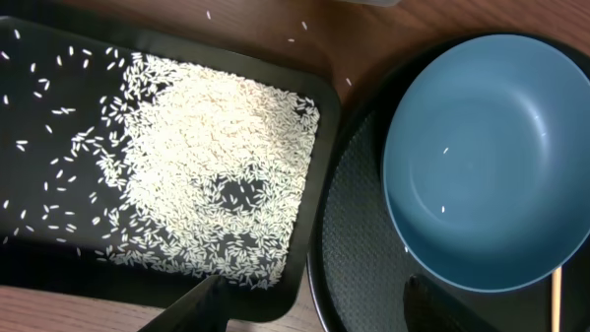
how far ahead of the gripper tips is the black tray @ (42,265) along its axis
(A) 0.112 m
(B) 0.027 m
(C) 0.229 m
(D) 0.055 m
A
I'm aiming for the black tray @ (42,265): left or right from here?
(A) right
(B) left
B
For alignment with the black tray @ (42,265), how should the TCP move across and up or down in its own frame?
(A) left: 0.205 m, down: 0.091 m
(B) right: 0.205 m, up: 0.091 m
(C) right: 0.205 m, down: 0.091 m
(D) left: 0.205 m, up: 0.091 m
A
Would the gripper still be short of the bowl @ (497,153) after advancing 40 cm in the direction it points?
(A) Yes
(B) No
B
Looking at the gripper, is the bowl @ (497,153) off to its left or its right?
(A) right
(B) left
A
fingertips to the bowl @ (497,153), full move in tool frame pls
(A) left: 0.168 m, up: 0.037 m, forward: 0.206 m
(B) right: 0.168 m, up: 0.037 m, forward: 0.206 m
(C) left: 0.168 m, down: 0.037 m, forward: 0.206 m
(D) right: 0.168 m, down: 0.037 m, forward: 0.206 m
D
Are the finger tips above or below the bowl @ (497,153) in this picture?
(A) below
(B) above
A
